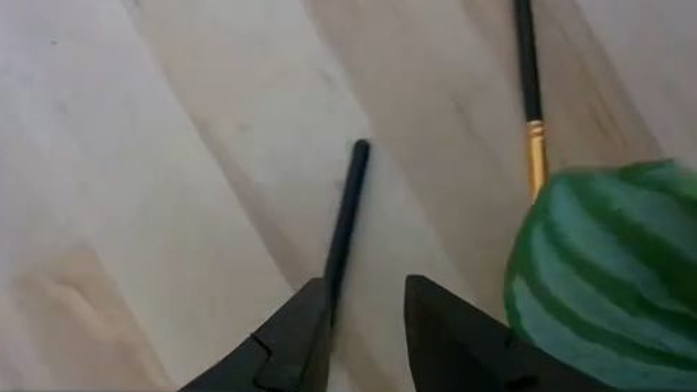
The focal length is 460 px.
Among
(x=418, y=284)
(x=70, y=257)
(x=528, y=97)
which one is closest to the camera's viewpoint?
(x=418, y=284)

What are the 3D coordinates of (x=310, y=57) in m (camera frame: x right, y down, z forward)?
(-0.013, -0.044, 0.149)

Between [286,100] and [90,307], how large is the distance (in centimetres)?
8.8

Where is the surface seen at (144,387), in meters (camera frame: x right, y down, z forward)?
(-0.062, 0.058, 0.134)

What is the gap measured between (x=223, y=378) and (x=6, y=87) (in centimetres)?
13.0

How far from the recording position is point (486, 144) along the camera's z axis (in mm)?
155

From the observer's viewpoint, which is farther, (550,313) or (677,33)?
(677,33)

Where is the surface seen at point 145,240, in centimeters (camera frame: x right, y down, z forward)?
(-6.2, 1.4, 13.8)

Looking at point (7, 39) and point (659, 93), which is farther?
point (659, 93)

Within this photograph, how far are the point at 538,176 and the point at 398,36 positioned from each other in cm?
6.5

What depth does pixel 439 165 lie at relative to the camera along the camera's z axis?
0.152 meters

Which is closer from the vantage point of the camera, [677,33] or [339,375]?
[339,375]

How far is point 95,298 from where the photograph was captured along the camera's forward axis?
0.440 ft

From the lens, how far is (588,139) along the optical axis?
0.159 metres

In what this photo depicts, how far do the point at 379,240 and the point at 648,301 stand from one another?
0.236ft

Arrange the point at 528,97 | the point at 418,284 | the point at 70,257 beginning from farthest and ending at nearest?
the point at 528,97 > the point at 70,257 > the point at 418,284

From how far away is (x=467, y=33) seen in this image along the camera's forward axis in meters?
0.157

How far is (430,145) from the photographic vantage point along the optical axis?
15.2cm

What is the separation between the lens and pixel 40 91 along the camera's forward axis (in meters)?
0.137

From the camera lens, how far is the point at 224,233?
141mm

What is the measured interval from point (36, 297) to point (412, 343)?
4.45 inches

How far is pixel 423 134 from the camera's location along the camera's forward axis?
5.99 inches

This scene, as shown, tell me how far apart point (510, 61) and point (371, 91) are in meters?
0.049
